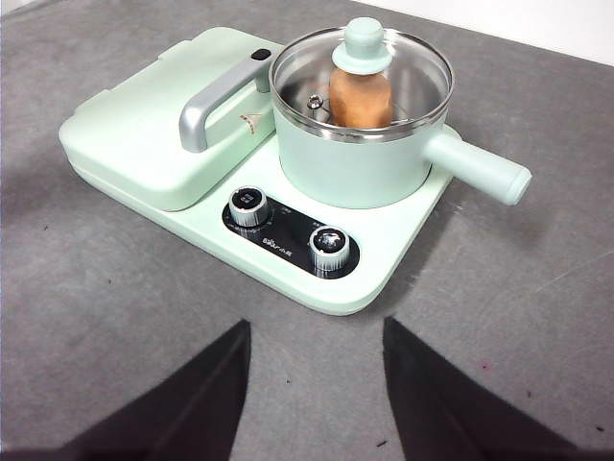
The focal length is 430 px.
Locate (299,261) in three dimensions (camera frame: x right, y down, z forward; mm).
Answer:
(-12, 27, 356)

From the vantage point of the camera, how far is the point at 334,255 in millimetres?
339

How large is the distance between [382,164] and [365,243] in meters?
0.068

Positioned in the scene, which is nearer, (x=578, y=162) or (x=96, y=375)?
(x=96, y=375)

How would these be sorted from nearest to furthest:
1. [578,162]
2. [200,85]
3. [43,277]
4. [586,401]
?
[586,401] → [43,277] → [200,85] → [578,162]

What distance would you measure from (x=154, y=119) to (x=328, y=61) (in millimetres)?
177

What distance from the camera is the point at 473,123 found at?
1.798 feet

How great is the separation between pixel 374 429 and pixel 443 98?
271 mm

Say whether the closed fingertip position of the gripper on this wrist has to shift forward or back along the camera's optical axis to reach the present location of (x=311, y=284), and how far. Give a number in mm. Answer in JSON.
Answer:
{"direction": "forward", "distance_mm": 220}

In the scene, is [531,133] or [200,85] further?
[531,133]

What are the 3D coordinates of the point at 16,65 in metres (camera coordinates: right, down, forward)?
(-0.449, -0.246, 0.650)

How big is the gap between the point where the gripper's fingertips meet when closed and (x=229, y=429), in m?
0.034

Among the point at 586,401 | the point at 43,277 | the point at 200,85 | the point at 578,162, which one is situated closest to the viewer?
the point at 586,401

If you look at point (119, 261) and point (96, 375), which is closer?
point (96, 375)

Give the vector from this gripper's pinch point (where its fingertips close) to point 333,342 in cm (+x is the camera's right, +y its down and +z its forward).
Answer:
(1.5, 6.7, 24.7)

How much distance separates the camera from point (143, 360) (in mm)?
364

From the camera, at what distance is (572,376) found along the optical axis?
13.74 inches

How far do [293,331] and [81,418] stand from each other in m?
0.176

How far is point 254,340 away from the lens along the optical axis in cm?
37.3

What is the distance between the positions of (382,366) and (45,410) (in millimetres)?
269

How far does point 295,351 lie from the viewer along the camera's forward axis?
36.6cm

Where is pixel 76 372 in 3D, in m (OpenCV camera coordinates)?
(-0.197, 0.118, 0.359)

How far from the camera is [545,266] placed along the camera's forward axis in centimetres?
41.4

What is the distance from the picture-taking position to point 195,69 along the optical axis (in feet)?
1.571

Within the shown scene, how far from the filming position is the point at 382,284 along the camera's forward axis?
13.78 inches

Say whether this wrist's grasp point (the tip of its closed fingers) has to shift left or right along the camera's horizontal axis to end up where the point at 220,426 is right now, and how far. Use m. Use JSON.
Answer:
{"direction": "left", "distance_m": 0.022}

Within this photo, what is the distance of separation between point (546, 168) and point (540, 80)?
181 millimetres
